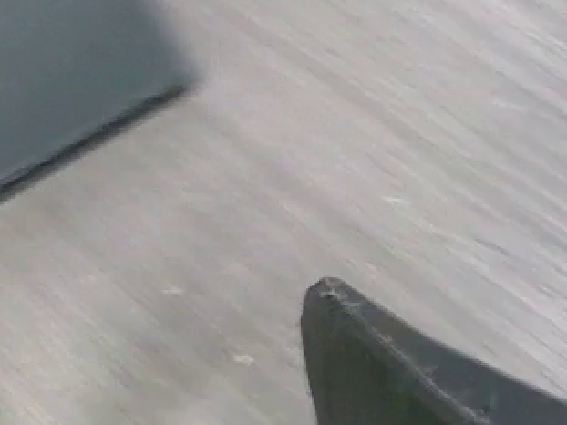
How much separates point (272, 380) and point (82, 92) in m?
0.121

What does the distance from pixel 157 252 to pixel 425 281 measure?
9.4 centimetres

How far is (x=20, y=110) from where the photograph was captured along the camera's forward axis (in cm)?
27.1

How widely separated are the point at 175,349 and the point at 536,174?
140 mm

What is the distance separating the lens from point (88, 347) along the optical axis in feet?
0.918

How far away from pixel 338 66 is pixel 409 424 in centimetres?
21.9

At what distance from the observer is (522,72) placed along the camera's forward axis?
300mm

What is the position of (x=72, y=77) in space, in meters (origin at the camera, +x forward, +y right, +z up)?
(0.273, -0.076, 0.048)

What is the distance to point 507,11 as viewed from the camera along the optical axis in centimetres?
30.4

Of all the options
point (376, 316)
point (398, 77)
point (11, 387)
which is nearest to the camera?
point (376, 316)

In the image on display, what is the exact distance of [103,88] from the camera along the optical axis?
0.893 feet

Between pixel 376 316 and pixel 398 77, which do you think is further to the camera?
pixel 398 77

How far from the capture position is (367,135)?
0.295m

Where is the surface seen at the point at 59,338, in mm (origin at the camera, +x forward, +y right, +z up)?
(280, -82, -46)

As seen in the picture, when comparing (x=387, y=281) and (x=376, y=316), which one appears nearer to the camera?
(x=376, y=316)

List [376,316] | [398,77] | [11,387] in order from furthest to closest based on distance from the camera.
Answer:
[398,77]
[11,387]
[376,316]

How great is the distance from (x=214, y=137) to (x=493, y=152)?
0.098m

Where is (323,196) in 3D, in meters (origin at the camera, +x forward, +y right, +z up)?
(0.291, 0.013, 0.006)

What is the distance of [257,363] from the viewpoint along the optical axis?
0.917 feet

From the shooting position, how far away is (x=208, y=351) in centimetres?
28.0

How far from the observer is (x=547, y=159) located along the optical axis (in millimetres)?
294

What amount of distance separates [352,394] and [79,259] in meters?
0.189

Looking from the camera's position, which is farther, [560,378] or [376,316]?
[560,378]
